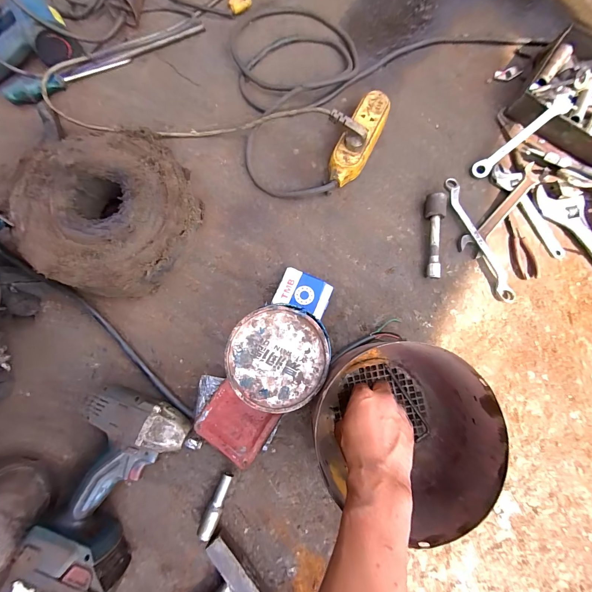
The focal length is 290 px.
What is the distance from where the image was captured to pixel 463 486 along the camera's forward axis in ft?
1.161

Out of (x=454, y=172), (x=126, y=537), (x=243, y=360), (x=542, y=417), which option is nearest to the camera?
(x=243, y=360)

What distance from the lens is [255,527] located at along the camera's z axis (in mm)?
403

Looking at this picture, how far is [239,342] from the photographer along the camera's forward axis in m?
0.356

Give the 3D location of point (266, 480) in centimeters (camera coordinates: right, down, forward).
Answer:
(-4.2, 26.3, 41.6)

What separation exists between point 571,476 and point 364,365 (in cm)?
34.2

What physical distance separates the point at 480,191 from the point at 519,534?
20.98 inches

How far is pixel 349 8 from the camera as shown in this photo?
0.593 metres

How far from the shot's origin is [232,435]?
40.8 cm

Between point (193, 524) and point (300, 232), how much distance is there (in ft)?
1.490

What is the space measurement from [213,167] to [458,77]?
20.13 inches

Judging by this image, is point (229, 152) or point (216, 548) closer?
point (216, 548)

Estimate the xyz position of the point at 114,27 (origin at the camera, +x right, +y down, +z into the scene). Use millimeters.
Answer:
(-366, -541, 577)

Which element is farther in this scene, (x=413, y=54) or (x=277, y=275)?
(x=413, y=54)

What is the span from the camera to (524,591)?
401mm

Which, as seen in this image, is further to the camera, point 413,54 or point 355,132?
point 413,54

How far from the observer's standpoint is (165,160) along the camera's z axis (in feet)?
1.424

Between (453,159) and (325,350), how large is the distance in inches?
17.33

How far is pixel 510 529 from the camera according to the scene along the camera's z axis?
0.411m

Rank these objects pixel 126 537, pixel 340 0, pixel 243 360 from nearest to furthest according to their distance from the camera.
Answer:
pixel 243 360 → pixel 126 537 → pixel 340 0

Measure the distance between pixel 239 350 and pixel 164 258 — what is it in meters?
0.173

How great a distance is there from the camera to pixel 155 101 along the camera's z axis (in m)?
0.541

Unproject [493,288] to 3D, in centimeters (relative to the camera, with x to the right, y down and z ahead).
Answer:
(33.2, -1.3, 48.8)
